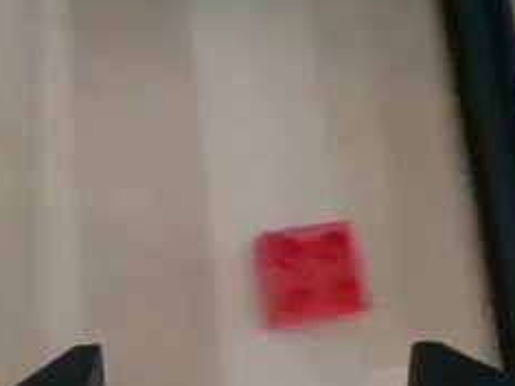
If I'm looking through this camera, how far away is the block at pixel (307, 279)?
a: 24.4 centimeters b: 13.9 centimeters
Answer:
a: 24.4 centimeters
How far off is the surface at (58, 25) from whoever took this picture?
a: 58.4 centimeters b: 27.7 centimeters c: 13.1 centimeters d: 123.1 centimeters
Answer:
b: 27.7 centimeters
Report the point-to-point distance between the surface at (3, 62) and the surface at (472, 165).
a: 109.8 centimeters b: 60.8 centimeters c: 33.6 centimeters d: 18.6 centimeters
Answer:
d: 18.6 centimeters
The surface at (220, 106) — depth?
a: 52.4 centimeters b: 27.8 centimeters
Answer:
b: 27.8 centimeters
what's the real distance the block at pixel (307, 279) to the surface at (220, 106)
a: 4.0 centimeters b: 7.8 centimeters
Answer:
b: 7.8 centimeters
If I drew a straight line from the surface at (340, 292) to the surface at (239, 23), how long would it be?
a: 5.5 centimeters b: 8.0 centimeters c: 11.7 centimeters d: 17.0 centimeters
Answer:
c: 11.7 centimeters
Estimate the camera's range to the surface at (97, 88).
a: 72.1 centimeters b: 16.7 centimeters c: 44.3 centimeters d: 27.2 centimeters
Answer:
d: 27.2 centimeters
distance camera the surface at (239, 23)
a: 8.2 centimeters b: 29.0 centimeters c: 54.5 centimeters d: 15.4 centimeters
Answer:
b: 29.0 centimeters
